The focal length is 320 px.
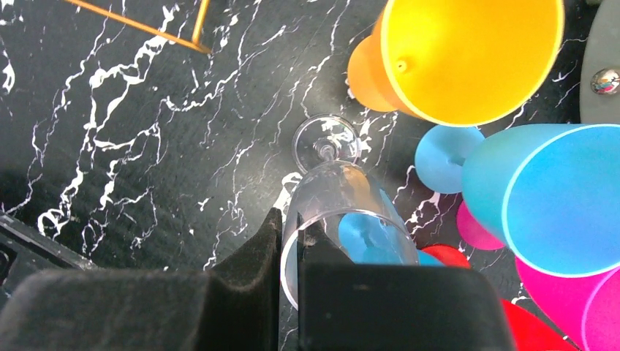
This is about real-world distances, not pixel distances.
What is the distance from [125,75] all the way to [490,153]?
32.6 cm

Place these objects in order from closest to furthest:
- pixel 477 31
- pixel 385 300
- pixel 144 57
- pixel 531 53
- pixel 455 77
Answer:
pixel 385 300
pixel 531 53
pixel 477 31
pixel 455 77
pixel 144 57

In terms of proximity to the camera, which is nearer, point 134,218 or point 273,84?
point 273,84

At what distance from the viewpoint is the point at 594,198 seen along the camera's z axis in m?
0.194

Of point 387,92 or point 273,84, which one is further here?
point 273,84

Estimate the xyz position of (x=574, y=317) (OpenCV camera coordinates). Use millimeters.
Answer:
(151, 80, 180)

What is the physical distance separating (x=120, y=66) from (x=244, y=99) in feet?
0.411

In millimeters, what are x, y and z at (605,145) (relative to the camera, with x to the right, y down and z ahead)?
(166, -18, 176)

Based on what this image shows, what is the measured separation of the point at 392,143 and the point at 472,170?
12.0 centimetres

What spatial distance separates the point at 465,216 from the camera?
334mm

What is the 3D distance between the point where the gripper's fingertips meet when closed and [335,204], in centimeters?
3.7

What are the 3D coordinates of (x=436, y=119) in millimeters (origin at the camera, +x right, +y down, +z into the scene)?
(63, -29, 157)

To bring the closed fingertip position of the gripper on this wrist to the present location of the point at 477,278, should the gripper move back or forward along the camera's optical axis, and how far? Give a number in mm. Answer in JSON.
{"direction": "back", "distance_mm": 116}

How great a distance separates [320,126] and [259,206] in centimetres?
10.5

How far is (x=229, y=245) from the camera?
34.6 cm

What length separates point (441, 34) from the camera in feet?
0.711

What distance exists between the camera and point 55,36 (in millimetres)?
302

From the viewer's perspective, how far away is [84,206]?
33.9 cm

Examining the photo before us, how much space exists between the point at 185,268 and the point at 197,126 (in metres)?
0.158

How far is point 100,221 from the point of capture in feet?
1.122

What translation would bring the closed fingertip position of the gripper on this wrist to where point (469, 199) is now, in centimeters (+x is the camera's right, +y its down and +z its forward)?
(11.4, -0.3, 6.2)

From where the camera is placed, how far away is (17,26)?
30.1cm

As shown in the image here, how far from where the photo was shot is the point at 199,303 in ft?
0.113

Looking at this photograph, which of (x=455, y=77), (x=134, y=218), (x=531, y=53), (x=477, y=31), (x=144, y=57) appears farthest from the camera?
(x=134, y=218)

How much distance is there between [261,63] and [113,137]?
0.557ft

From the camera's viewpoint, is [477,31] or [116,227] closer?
[477,31]

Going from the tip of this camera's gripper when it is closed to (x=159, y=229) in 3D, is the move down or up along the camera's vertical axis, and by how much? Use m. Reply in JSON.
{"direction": "down", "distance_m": 0.037}
